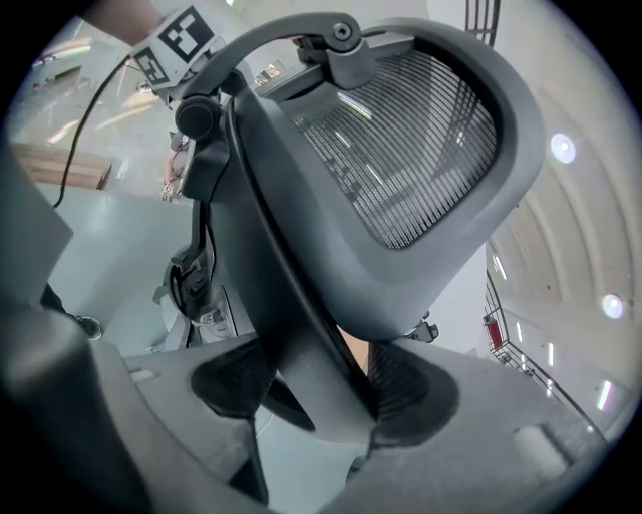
What depth would a depth sensor at the camera report for the surface at (x=441, y=344)?
2.56 m

